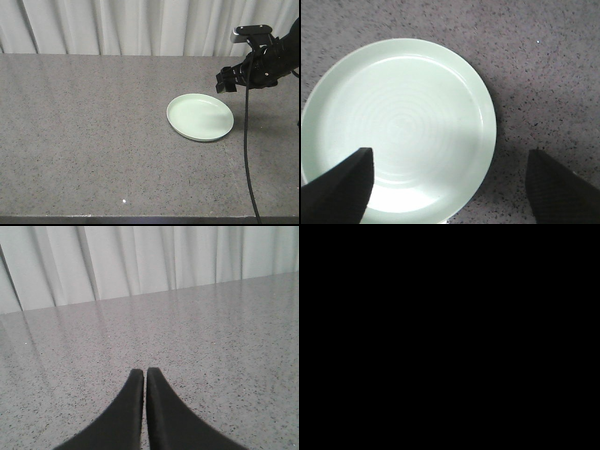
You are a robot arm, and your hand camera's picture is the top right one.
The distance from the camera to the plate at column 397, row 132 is 26.5 cm.
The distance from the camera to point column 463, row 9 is 29.5 cm.
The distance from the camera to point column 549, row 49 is 28.6 cm.
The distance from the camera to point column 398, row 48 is 27.4 cm.
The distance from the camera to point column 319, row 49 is 28.1 cm.
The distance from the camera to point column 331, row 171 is 8.9 cm.
